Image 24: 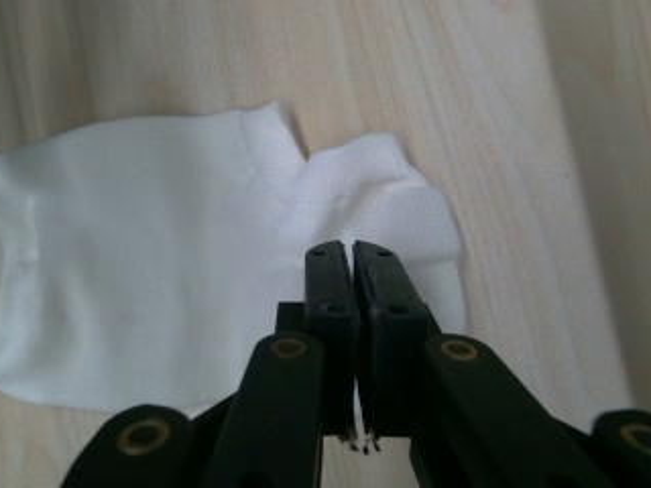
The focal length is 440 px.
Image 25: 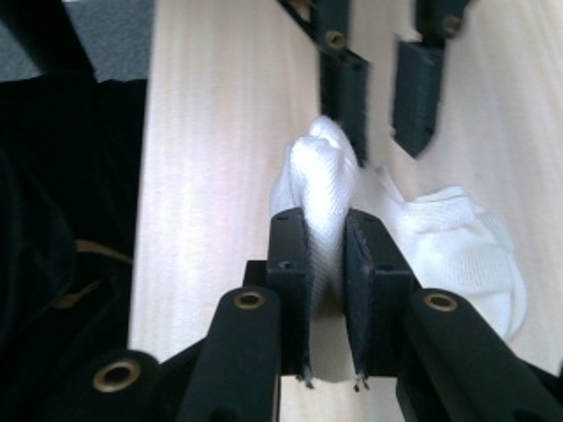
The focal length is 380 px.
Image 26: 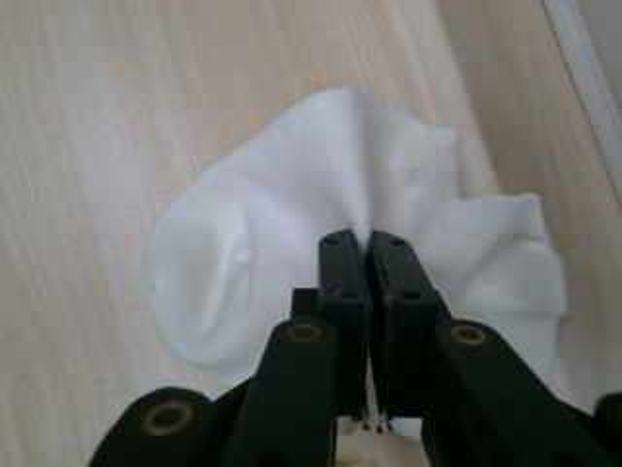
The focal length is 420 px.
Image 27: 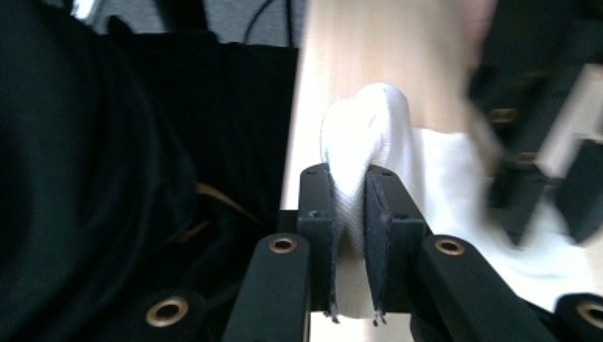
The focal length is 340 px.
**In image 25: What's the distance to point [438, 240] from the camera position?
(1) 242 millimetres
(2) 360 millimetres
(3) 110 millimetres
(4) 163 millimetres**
(4) 163 millimetres

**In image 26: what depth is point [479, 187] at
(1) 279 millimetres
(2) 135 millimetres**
(2) 135 millimetres

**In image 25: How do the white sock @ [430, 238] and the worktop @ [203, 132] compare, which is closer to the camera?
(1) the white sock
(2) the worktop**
(1) the white sock

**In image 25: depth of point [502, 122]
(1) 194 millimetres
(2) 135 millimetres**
(1) 194 millimetres

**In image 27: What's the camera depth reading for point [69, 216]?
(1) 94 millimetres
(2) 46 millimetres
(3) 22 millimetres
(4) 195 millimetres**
(4) 195 millimetres

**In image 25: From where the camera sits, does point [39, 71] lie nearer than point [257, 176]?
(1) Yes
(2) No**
(2) No

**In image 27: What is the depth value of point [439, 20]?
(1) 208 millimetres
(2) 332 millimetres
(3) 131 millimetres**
(1) 208 millimetres

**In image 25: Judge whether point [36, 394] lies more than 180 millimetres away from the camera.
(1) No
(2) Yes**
(2) Yes

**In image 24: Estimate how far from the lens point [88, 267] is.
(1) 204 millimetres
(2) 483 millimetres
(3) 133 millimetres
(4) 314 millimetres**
(3) 133 millimetres

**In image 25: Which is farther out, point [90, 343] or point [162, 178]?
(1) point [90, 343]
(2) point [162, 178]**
(1) point [90, 343]

